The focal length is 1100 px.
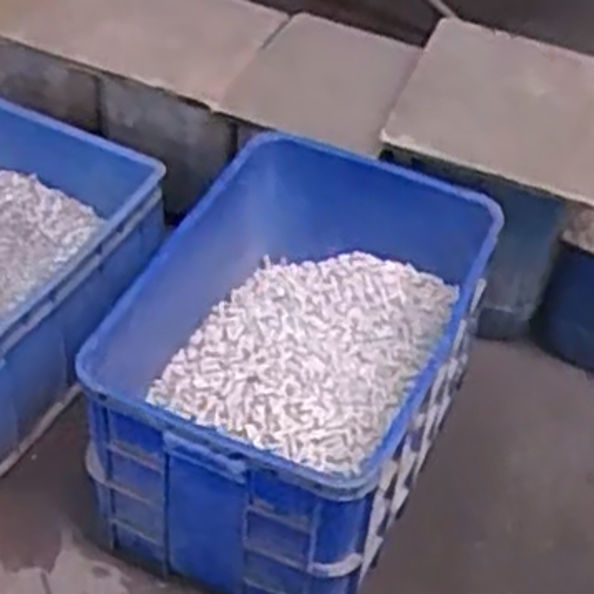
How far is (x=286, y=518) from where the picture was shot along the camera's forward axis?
4.489ft

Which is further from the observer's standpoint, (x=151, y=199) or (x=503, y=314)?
(x=503, y=314)

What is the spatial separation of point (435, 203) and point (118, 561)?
72.2cm

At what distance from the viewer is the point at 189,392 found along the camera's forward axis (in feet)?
5.18

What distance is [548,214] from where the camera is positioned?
1785mm

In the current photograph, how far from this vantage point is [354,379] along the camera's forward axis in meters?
1.60

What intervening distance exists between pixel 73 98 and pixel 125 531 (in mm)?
811

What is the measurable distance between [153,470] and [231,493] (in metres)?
0.11

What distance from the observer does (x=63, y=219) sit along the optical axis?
1.83m

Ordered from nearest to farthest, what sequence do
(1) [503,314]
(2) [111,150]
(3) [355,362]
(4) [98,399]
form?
(4) [98,399]
(3) [355,362]
(2) [111,150]
(1) [503,314]

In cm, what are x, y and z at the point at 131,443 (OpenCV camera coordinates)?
(-21.0, 18.6, 138.6)

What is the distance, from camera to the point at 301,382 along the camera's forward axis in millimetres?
1557

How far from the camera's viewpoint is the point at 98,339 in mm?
1369

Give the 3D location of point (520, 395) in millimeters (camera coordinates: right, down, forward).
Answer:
(371, 164, 1823)

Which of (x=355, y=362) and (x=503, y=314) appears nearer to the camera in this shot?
(x=355, y=362)

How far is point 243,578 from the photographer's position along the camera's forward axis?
1.49 meters

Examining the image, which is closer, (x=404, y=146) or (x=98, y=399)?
(x=98, y=399)

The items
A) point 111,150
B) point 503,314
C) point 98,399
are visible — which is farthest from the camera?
point 503,314

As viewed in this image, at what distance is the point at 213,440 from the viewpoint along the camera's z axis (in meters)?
1.32

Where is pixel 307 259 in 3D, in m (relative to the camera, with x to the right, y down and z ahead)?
(0.018, -0.060, 1.802)

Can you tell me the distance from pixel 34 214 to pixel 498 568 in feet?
3.10

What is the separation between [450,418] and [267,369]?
331mm

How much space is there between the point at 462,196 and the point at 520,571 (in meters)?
0.58
